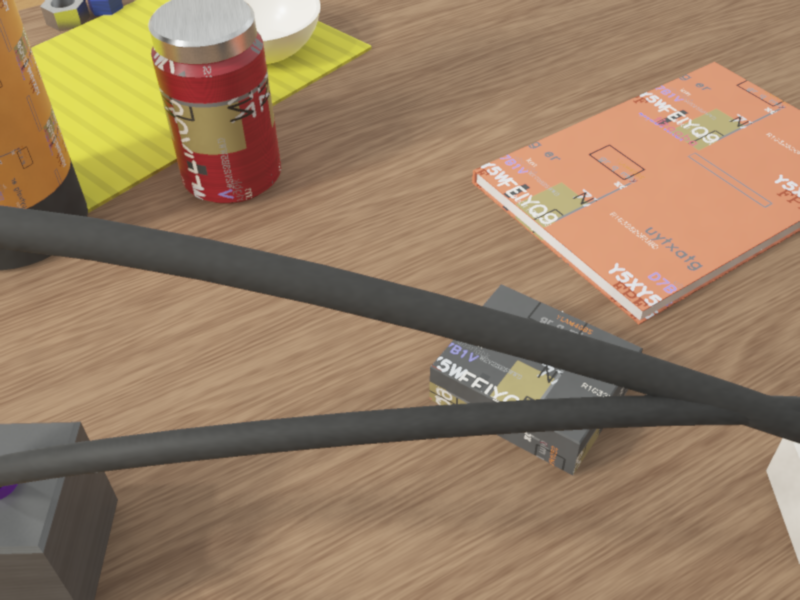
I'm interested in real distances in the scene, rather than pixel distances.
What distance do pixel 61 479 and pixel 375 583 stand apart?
5.62 inches

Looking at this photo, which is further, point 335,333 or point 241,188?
point 241,188

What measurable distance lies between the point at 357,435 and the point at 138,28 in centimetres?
59.1

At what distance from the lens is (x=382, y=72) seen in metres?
0.687

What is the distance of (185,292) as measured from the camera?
20.61 inches

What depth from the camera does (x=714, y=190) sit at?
56.2 centimetres

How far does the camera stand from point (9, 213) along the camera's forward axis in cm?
23.9

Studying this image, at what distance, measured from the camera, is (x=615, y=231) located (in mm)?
536

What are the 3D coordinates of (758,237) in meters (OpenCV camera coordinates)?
(0.216, -0.038, 0.530)

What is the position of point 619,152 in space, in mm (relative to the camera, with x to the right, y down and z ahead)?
(148, -99, 591)

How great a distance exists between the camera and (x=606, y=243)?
0.529 meters

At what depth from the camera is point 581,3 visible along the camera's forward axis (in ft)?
2.482

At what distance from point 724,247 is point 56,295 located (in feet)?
1.312

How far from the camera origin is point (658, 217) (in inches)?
21.44

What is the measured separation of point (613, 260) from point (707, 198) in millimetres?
88

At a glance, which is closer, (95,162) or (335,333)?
(335,333)

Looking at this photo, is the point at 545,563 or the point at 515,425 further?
the point at 545,563
